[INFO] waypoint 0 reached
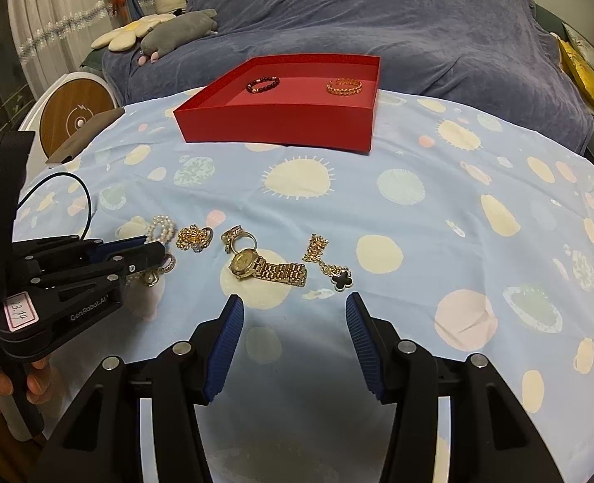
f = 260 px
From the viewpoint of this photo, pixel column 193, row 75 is 78.8 centimeters away.
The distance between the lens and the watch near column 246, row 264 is 17.9 centimeters.
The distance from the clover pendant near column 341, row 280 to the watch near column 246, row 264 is 6.7 centimeters.
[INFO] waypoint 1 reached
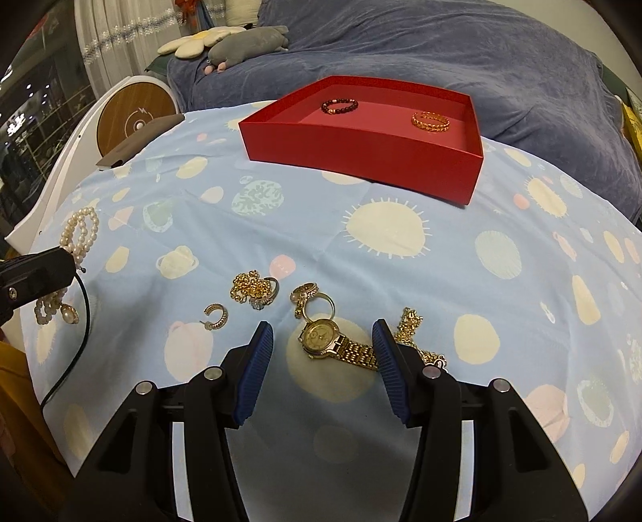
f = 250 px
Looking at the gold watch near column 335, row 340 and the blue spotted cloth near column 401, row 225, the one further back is the blue spotted cloth.
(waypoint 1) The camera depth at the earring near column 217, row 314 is 14.9 centimeters.
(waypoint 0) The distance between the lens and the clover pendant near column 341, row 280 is 16.7 centimeters.
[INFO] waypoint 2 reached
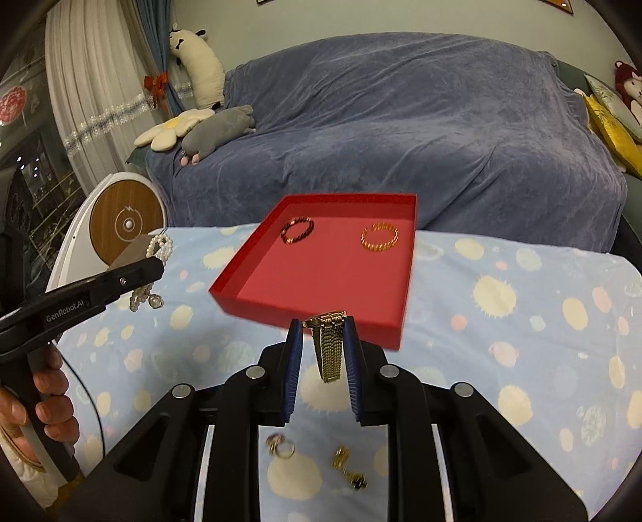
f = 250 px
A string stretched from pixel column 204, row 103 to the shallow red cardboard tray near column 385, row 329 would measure 192.7 centimeters.
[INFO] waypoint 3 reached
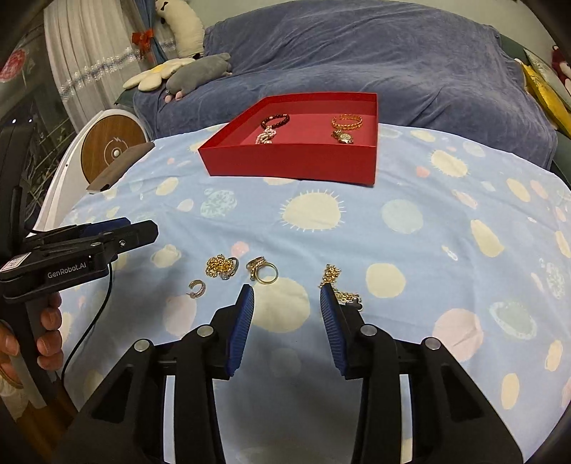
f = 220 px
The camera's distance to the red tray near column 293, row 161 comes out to 24.8 centimeters.
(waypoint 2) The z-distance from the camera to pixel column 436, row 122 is 77.8 centimeters.
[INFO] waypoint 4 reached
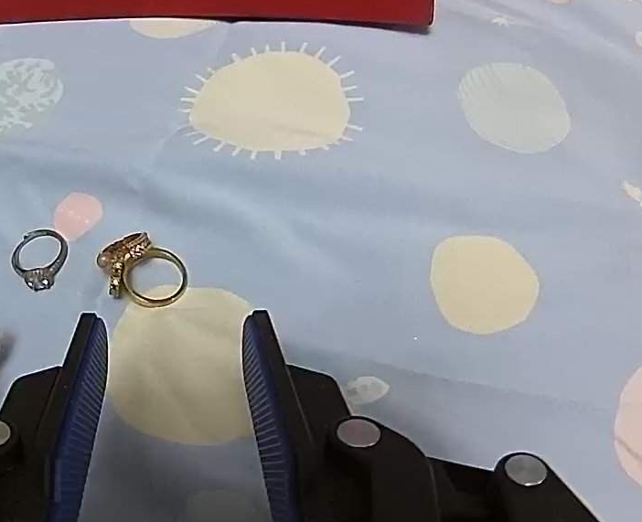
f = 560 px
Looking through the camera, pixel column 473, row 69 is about 21.4 centimeters away.
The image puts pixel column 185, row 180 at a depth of 18.8 centimeters.
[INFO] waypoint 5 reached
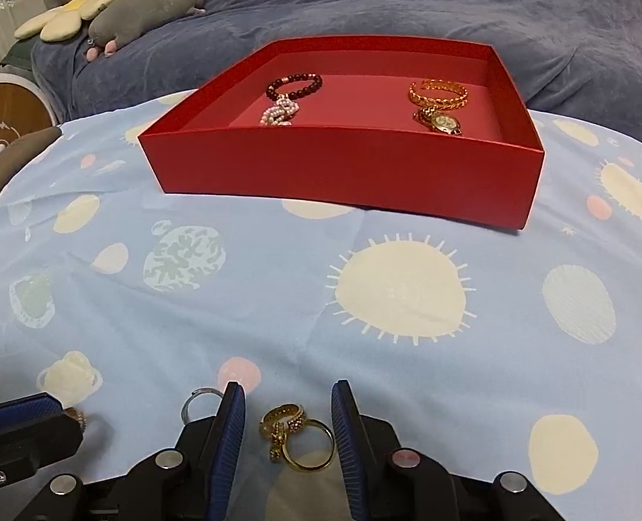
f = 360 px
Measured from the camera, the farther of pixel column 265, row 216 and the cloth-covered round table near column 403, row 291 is pixel column 265, row 216.
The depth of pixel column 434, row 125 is 24.8 centimeters.
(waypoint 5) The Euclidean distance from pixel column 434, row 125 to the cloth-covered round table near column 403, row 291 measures 15.2 centimeters.
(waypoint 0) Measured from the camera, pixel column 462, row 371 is 6.5 centimeters away.
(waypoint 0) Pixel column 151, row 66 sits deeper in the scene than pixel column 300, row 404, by 69.7 centimeters.
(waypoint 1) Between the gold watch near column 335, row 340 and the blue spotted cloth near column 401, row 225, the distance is 10.3 centimeters.
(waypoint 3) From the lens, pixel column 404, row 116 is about 61.9 centimeters away.
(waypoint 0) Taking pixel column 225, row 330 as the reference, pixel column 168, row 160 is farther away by 18.7 centimeters.
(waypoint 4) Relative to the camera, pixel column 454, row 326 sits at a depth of 16.1 centimeters.
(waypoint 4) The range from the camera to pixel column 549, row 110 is 20.2 centimeters.
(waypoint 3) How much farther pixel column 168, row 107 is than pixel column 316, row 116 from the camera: 56.2 centimeters.
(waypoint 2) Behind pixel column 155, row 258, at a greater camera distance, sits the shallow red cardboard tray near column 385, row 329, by 5.9 centimeters.
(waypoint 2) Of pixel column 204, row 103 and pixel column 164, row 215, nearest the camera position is pixel column 164, row 215.
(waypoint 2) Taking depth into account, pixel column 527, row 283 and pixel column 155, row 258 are 41.9 centimeters apart.
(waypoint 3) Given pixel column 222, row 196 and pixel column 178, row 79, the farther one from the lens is pixel column 178, row 79.
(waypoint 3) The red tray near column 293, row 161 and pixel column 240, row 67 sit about 130.7 centimeters from each other.
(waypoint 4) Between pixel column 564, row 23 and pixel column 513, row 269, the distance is 13.4 centimeters.
